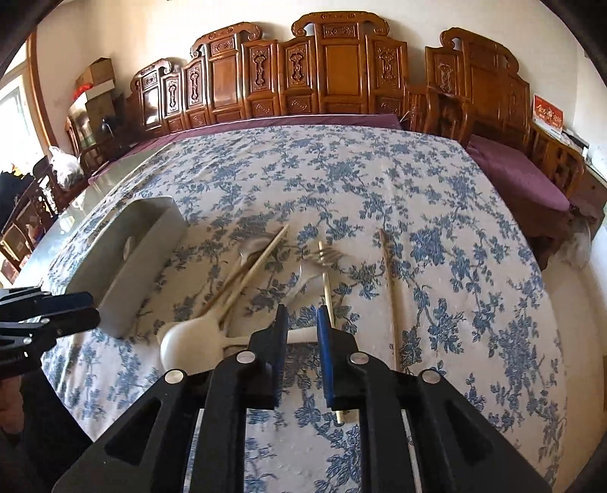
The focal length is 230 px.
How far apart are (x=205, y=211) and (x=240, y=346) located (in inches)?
9.46

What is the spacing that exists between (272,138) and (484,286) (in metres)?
0.565

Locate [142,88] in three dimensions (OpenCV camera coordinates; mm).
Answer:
(-1267, -1335, 1165)

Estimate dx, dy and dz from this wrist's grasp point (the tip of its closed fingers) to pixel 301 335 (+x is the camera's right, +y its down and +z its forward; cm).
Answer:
(-0.1, 3.2, 6.7)

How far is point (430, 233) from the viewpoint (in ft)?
0.896

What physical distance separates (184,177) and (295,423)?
0.511 m

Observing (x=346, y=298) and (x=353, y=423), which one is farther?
(x=346, y=298)

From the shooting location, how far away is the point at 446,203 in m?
0.313

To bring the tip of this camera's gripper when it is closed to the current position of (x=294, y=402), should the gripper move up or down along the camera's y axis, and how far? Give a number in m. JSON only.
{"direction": "down", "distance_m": 0.082}

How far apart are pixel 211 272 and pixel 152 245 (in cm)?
8.9

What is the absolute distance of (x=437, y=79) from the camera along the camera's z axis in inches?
31.52

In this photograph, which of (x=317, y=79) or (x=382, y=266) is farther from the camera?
(x=317, y=79)

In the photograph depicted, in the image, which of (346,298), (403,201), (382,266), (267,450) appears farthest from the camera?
(403,201)

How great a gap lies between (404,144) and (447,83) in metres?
0.881

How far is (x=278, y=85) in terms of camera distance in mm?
1056

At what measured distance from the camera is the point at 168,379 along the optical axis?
6.3cm

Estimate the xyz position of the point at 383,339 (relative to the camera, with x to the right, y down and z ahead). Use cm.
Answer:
(7.3, 7.5, 19.1)

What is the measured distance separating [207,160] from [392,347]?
21.69 inches

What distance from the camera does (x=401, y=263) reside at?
0.805ft

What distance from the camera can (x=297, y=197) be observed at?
350 millimetres

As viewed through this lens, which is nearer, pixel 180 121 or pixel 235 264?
pixel 235 264

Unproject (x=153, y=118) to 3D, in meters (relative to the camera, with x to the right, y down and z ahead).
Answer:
(-1.166, -1.079, 1.320)

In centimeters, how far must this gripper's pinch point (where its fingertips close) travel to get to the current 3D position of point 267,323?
9.6

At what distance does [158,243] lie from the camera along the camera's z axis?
0.865 ft

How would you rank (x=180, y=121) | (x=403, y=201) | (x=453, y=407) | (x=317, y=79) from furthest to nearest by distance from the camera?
(x=180, y=121), (x=317, y=79), (x=403, y=201), (x=453, y=407)

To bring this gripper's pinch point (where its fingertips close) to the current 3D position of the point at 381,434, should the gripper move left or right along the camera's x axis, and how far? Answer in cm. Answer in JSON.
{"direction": "right", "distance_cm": 2.0}

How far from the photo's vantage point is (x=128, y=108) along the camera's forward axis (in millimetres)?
1286
